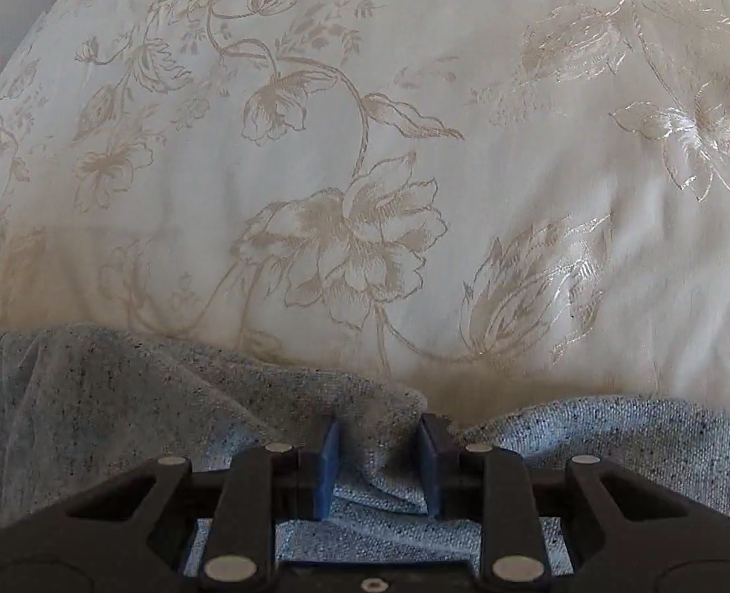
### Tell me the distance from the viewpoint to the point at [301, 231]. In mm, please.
223 mm

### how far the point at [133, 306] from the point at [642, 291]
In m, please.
0.247 m

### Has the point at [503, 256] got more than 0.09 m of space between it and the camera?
Yes

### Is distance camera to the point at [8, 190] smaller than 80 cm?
Yes

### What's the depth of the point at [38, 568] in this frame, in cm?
4.7 cm

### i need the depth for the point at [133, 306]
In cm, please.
24.9 cm

